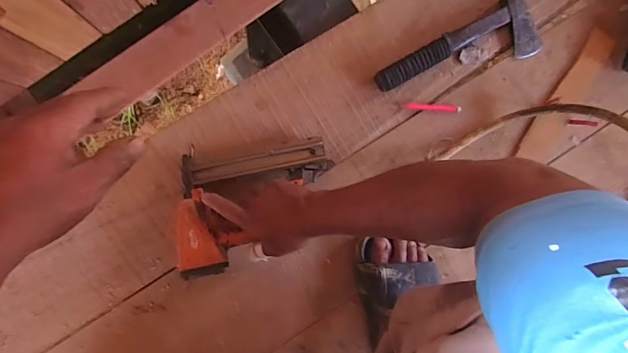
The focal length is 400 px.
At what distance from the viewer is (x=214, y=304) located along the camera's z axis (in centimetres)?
61.2

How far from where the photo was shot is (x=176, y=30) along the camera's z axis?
1.923ft

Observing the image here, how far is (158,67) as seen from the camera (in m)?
0.59

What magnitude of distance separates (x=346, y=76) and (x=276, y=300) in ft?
1.20

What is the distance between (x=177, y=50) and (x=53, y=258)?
1.146 ft

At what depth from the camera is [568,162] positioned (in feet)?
2.21

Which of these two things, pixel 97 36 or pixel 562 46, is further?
pixel 562 46

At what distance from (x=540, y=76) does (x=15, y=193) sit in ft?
2.34

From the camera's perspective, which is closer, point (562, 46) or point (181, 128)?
point (181, 128)

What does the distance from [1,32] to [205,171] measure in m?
0.28

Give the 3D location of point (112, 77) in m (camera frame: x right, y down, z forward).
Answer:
(-0.281, -0.138, 0.563)

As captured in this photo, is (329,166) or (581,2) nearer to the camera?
(329,166)

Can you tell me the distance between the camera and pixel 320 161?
593 millimetres

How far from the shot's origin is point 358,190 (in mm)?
416

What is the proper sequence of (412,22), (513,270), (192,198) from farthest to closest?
(412,22) > (192,198) > (513,270)

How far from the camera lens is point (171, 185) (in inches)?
23.63

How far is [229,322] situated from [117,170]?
38.1 centimetres

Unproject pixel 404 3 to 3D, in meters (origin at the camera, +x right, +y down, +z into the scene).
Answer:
(0.145, -0.278, 0.651)

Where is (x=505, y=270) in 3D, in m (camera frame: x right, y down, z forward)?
(0.113, 0.055, 0.238)

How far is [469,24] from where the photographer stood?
64.6 cm

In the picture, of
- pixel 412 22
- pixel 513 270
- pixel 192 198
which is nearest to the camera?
pixel 513 270

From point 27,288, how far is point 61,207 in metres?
0.39

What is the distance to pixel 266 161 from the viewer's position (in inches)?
23.22
